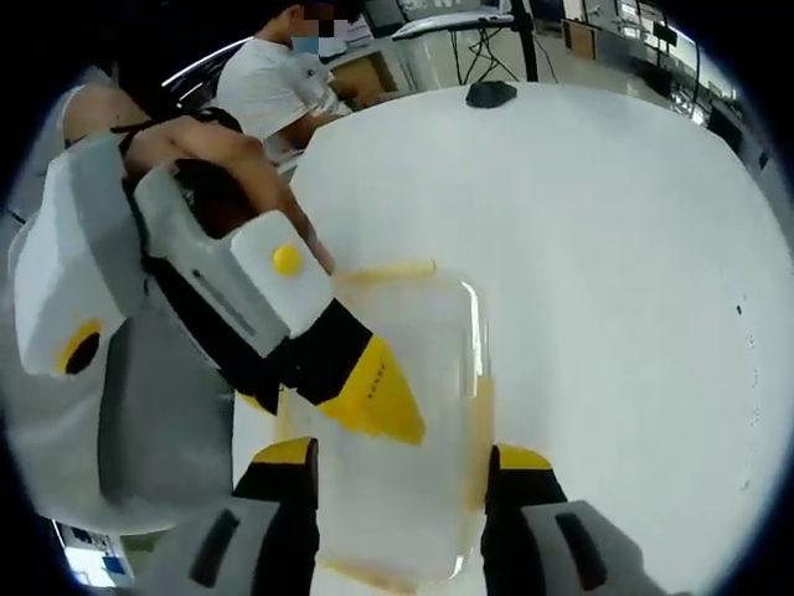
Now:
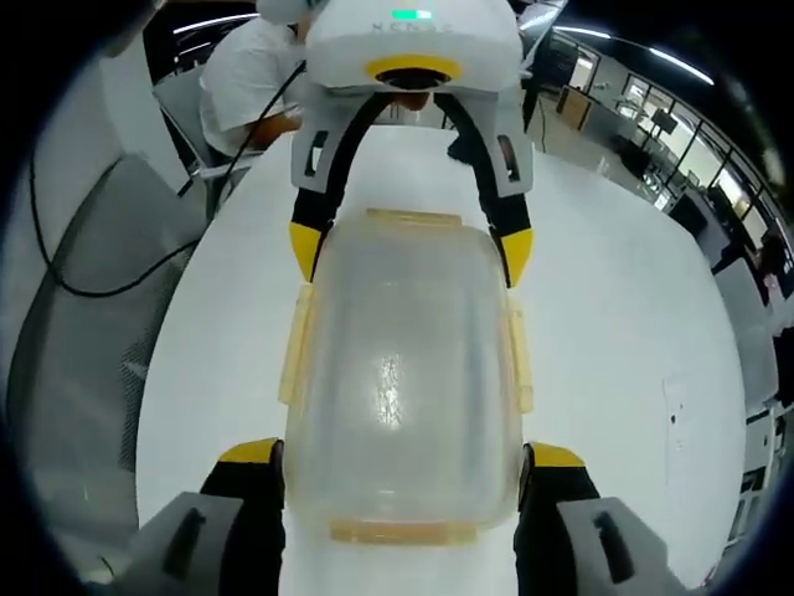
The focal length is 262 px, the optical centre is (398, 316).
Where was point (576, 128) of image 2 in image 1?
[591, 59]
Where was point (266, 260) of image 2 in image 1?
[337, 220]
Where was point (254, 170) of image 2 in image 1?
[304, 162]
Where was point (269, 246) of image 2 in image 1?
[337, 209]
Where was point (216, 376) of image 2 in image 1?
hidden
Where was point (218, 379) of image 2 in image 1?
hidden
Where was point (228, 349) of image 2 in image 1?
hidden
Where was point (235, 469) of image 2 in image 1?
on the gripper
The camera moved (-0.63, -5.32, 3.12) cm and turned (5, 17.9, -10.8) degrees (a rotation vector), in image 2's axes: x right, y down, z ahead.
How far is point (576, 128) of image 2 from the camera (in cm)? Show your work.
Same point in image 1: (591, 59)
Lens distortion: too large to triangulate
Estimated depth ≈ 279.8 cm
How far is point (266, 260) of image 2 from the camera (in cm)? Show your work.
Same point in image 1: (337, 220)
Lens distortion: too large to triangulate
Estimated depth ≈ 23.4 cm
